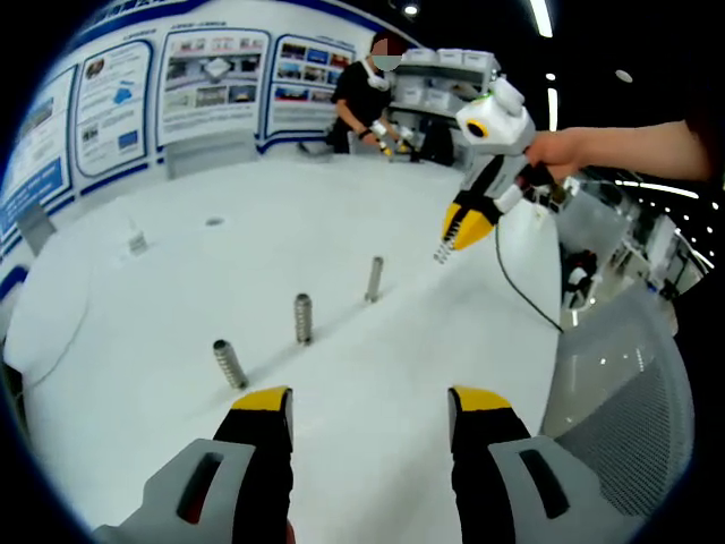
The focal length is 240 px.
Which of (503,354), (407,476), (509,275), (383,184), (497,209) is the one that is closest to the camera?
(407,476)

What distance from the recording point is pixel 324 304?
0.273 metres

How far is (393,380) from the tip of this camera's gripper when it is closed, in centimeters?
9.9

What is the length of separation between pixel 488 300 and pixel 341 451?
0.932 ft

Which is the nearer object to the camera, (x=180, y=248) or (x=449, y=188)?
(x=180, y=248)

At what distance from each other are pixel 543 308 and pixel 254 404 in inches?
16.72

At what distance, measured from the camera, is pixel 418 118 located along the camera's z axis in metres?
2.446

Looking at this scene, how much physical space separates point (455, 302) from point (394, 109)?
290.6 centimetres

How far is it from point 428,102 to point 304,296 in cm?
268.4

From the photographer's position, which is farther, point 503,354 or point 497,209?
point 503,354

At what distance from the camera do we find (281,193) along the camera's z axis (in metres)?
0.560

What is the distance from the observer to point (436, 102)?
6.351 ft

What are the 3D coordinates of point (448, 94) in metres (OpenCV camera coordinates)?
(0.825, -1.850, 1.815)

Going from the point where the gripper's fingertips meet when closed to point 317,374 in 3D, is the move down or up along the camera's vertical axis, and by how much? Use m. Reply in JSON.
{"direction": "down", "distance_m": 0.028}

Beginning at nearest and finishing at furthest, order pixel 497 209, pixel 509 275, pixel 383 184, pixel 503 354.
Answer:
1. pixel 497 209
2. pixel 503 354
3. pixel 509 275
4. pixel 383 184

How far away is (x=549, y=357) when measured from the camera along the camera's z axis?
0.240m

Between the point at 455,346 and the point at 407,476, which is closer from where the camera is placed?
the point at 407,476

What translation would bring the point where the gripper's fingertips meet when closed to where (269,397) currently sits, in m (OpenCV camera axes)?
(-0.047, -0.005, -0.024)

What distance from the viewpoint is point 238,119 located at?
1508mm

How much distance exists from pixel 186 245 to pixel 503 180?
18.30 inches

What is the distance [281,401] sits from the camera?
90mm

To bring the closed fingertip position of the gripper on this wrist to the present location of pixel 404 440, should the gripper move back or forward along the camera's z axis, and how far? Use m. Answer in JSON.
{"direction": "forward", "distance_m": 0.043}

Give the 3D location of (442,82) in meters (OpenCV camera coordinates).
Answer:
(1.168, -3.007, 2.663)

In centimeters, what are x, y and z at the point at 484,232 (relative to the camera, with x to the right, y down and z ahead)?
(12.3, -4.6, 22.7)

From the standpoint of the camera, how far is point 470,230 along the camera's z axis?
228 mm

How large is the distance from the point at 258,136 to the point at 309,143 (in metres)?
0.590

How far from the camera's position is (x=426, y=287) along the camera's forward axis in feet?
1.079
